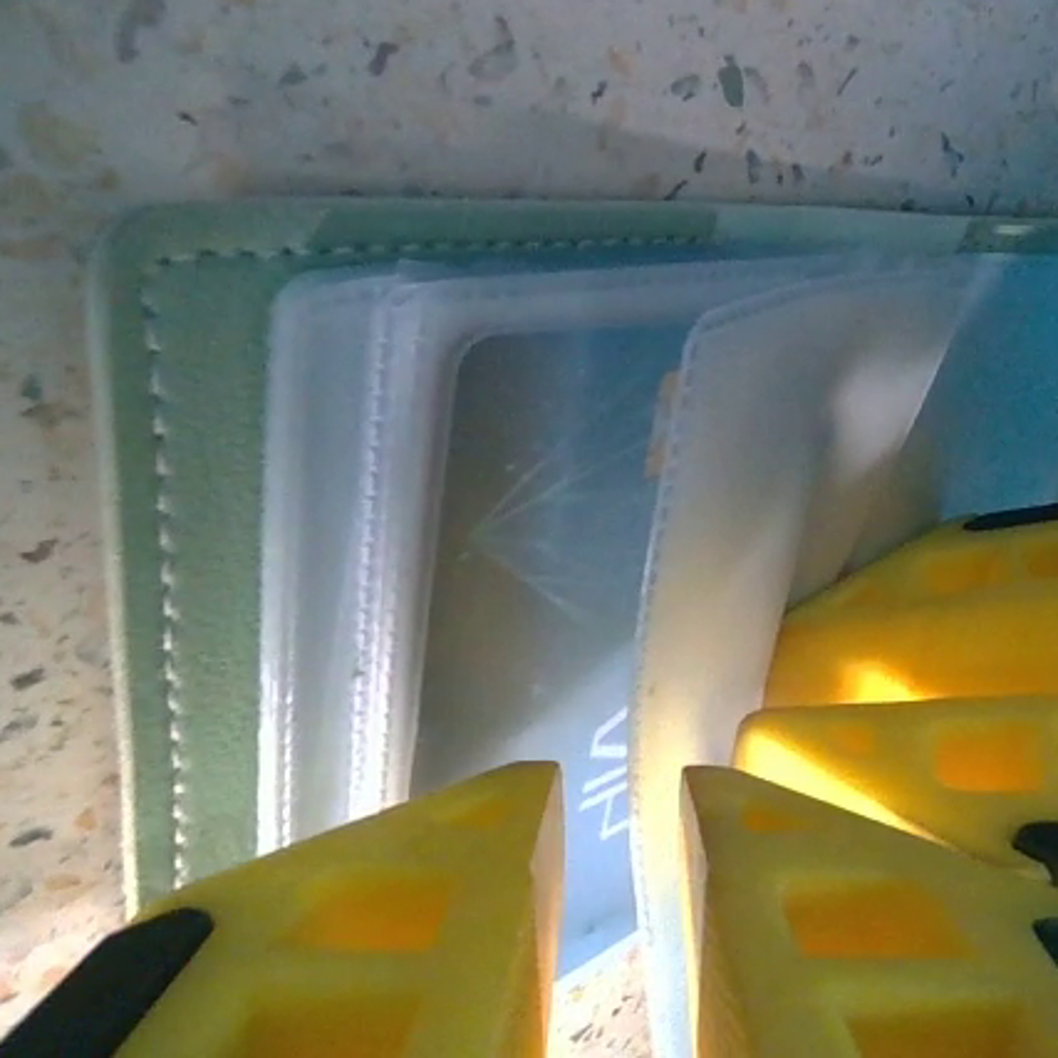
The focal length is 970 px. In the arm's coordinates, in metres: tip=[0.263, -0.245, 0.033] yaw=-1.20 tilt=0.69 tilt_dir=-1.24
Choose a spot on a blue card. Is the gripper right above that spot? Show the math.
Blue card: pixel (536, 514)
Going straight down, the gripper lands at: (539, 738)
Offset right in the picture: about 0.002 m
Offset up in the picture: about 0.027 m
Picture right, in the arm's axes = (cos(yaw), sin(yaw)) = (cos(-1.20), sin(-1.20)) = (0.362, -0.932)
Picture up, in the arm's axes = (-sin(yaw), cos(yaw)) = (0.932, 0.362)
Move = offset right * picture right + offset up * picture up = 0.002 * (0.362, -0.932) + 0.027 * (0.932, 0.362) = (0.026, 0.008) m
New position = tip + move = (0.263, -0.245) + (0.026, 0.008) = (0.289, -0.237) m
Distance to move = sqrt(0.026^2 + 0.008^2) = 0.027 m
Lined up (within 0.02 m)? 0.027 >= 0.02, so no
